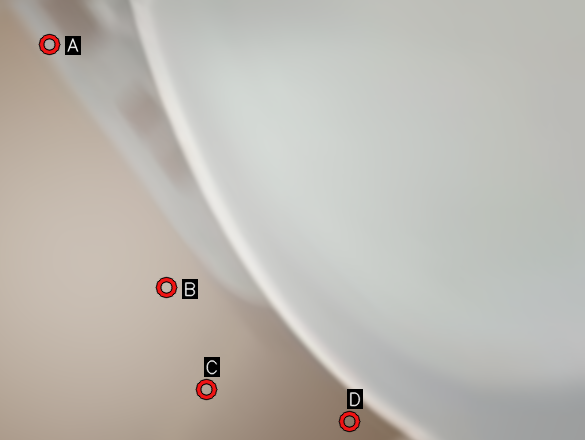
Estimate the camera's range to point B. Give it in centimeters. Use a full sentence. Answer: In camera coordinates, point B has a depth of 63.1 centimetres.
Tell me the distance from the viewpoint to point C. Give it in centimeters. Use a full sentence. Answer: From the viewpoint of this photo, point C is 64.1 centimetres away.
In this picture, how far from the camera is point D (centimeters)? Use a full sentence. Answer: The depth of point D is 59.0 centimetres.
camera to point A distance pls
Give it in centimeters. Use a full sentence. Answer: Point A lies at roughly 47.8 centimetres from the camera.
